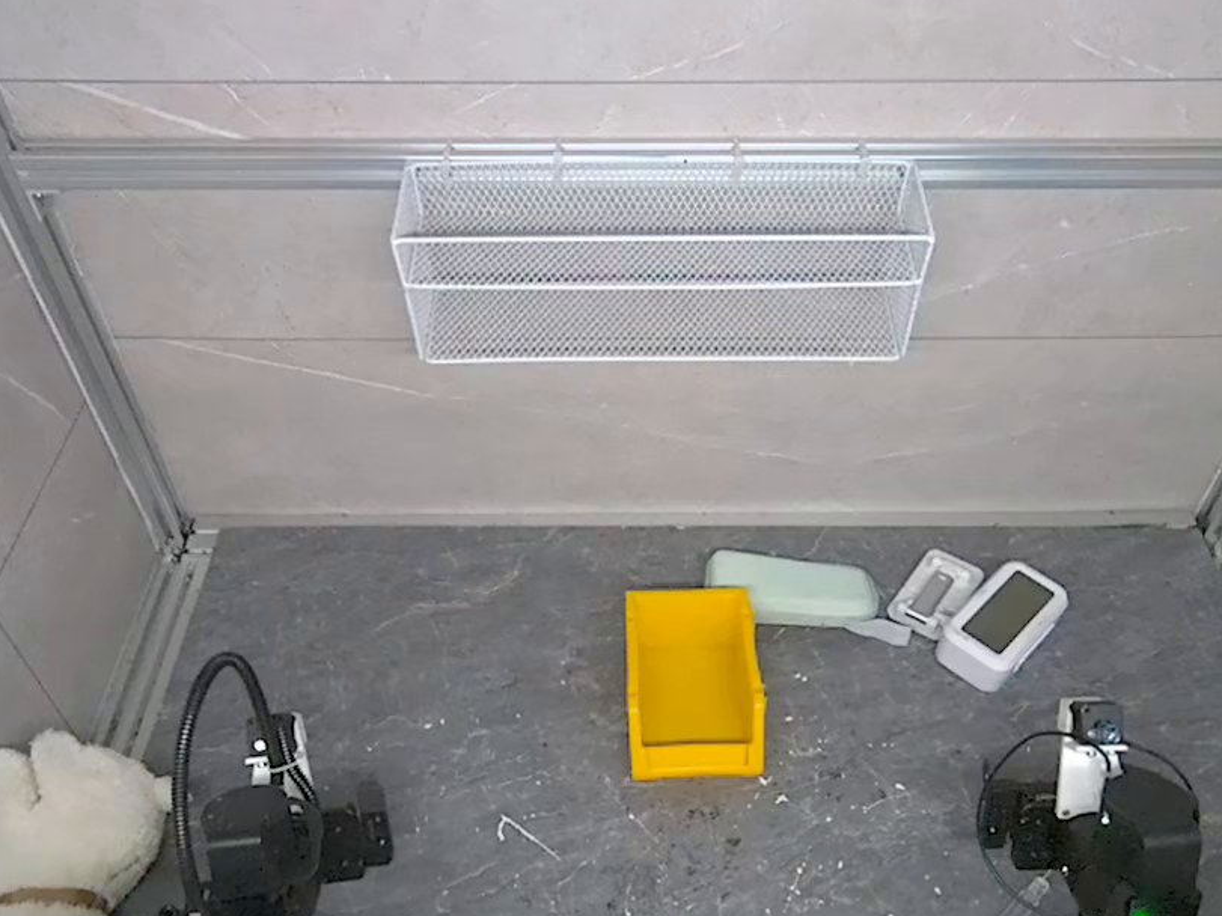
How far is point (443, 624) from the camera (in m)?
1.145
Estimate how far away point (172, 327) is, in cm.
108.4
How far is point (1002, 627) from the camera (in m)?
1.088
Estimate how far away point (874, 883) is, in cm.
95.9
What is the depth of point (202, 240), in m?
1.009
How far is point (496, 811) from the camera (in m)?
1.002
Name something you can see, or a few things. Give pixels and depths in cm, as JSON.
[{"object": "white wire mesh basket", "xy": [559, 255], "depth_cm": 92.3}, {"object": "white digital display device", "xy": [1014, 615], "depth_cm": 109.4}, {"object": "yellow plastic bin", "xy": [695, 692], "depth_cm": 106.1}, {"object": "small white open box", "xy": [927, 601], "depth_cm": 114.4}, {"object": "white teddy bear", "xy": [61, 829], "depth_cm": 88.3}]
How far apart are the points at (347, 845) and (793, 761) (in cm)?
41.4
